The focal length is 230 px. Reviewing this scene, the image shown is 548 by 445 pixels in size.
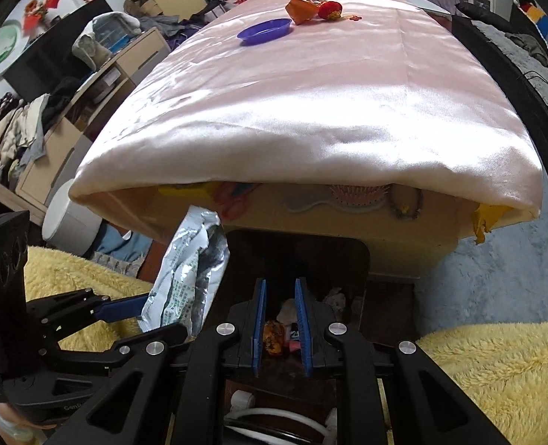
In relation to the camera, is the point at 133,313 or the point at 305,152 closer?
the point at 305,152

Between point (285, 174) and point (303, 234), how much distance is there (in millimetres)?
145

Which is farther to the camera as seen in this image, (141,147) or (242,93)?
(141,147)

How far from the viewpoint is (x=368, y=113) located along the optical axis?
0.384 feet

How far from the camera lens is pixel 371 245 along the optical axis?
10.31 inches

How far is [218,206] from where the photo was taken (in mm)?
331

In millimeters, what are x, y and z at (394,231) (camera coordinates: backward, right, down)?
(-238, 138, 9)

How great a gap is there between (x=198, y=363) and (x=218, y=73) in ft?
0.857

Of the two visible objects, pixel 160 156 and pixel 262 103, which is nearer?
pixel 262 103

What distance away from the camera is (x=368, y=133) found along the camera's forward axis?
115 millimetres

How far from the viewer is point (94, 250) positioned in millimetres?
781

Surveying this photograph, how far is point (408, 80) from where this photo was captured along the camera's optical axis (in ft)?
0.394

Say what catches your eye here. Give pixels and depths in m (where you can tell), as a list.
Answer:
- bin [352,260]: 0.245 m
- pink satin cloth [314,108]: 0.131 m
- orange wrapper [301,9]
- purple dish [264,31]

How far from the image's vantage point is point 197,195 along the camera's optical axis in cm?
34.8

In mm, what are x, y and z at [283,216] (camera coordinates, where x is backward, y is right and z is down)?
(-290, 12, -7)

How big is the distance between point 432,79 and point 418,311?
1.357ft

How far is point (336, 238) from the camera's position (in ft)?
0.855

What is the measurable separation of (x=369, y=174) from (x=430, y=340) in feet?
0.801
